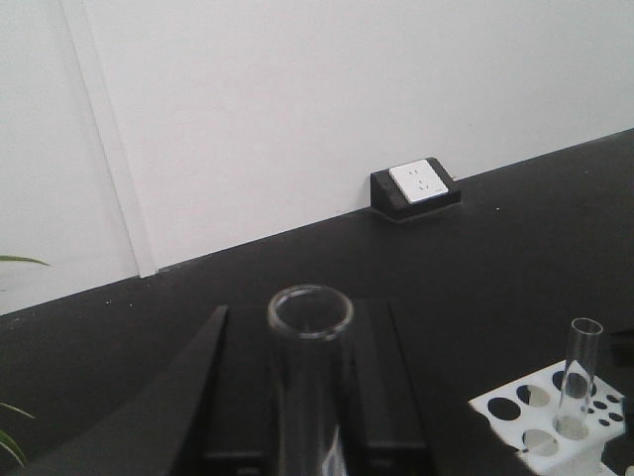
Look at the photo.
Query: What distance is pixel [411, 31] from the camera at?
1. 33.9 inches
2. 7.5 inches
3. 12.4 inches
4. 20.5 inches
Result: 1. 33.9 inches
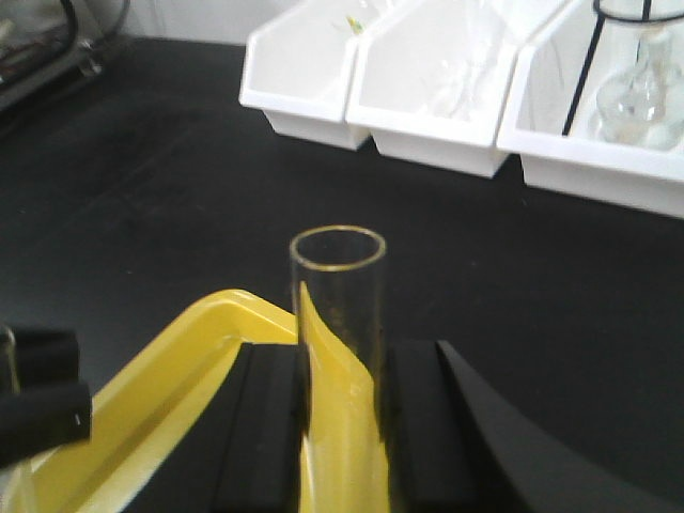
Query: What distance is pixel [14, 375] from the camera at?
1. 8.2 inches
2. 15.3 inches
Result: 1. 8.2 inches
